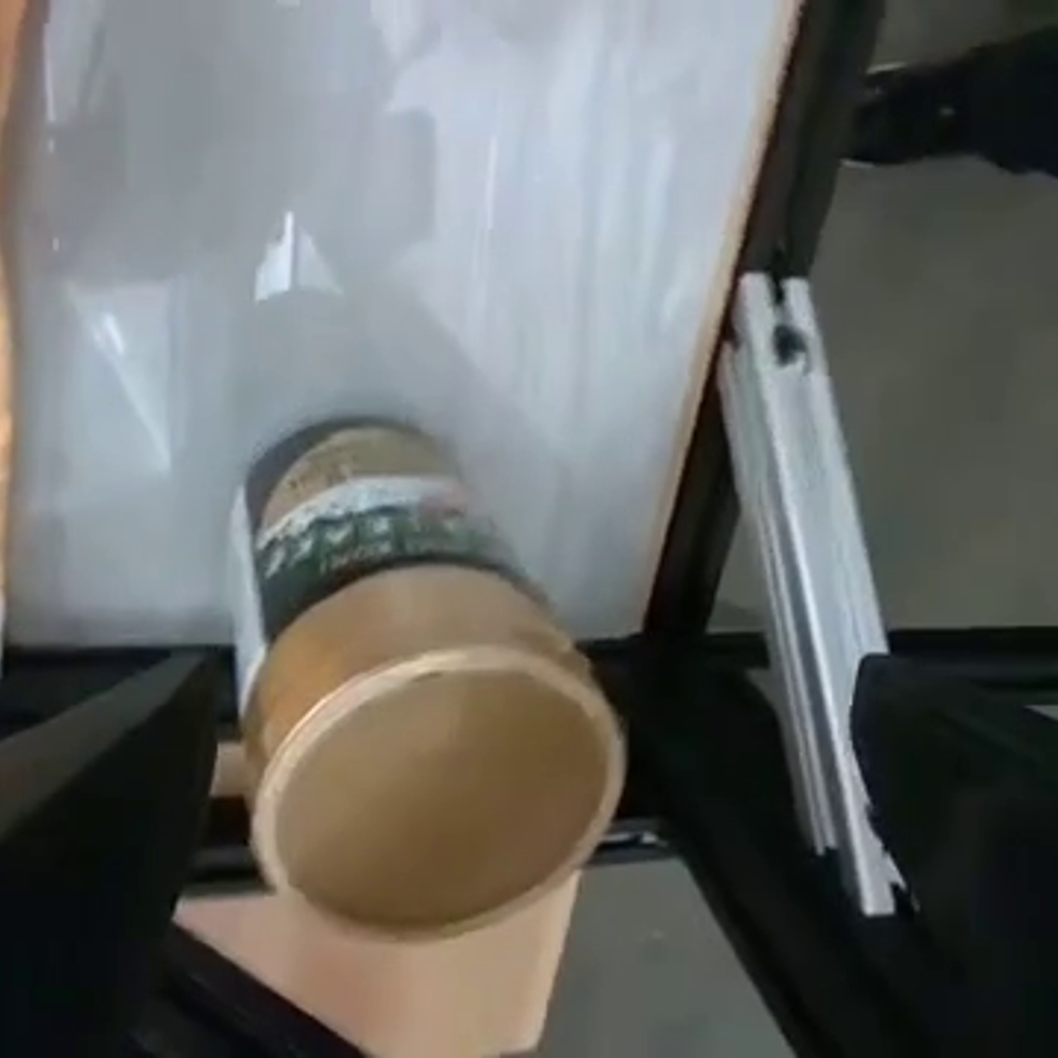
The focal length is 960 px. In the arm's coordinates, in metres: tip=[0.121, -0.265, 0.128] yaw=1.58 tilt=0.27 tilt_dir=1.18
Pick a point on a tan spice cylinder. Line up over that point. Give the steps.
Tan spice cylinder: pixel (430, 721)
Going straight down, the gripper lands at: (360, 376)
Gap right in the picture ≈ -0.008 m, ignoring height (the point only appears right of the landing spot because of the viewpoint)
Gap up in the picture ≈ -0.019 m
Picture right, in the arm's axes = (cos(yaw), sin(yaw)) = (cos(1.58), sin(1.58)) = (-0.009, 1.000)
Picture up, in the arm's axes = (-sin(yaw), cos(yaw)) = (-1.000, -0.009)
Move = gap right × picture right + gap up × picture up = -0.008 × (-0.009, 1.000) + (-0.019) × (-1.000, -0.009) = (0.019, -0.008) m
Target = tip + move = (0.121, -0.265) + (0.019, -0.008) = (0.140, -0.273) m
Distance to move = √(0.019² + (-0.008)²) = 0.021 m
Already lined up (within 0.02 m)? 0.021 ≥ 0.02, so no
